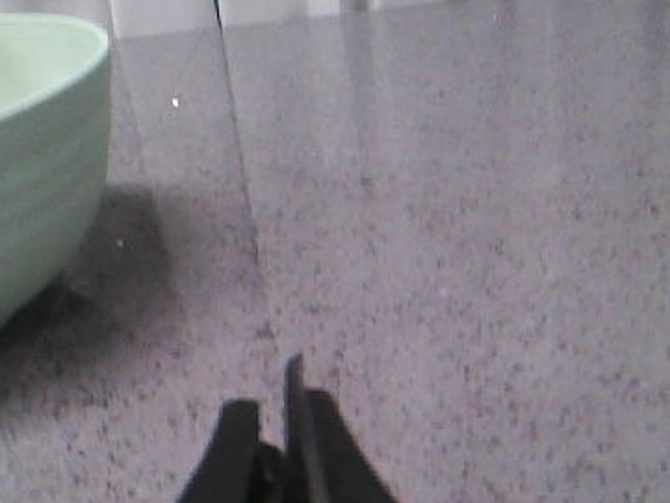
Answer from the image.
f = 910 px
Q: What's the distance from my viewpoint to the surface at (618,258)? (Unit: centimetres)
A: 34.3 cm.
Q: What's the distance from my viewpoint to the surface at (418,390)? (Unit: centimetres)
A: 28.4 cm.
Q: What's the distance from my viewpoint to the surface at (229,277)? (Unit: centimetres)
A: 35.8 cm.
